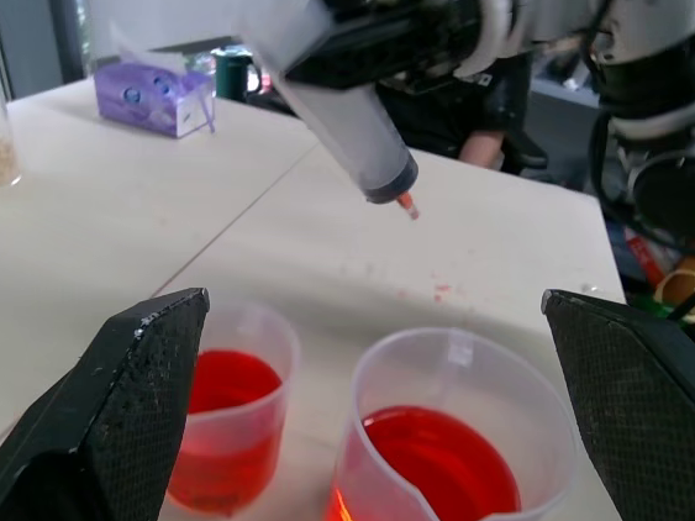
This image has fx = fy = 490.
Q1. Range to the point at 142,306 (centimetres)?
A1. 8.1 cm

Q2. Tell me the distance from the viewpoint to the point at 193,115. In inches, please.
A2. 24.1 in

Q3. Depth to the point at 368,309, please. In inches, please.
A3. 15.6 in

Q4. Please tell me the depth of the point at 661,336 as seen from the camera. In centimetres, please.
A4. 7.2 cm

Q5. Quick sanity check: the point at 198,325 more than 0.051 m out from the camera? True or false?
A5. true

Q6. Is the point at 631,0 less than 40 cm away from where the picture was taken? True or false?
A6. true

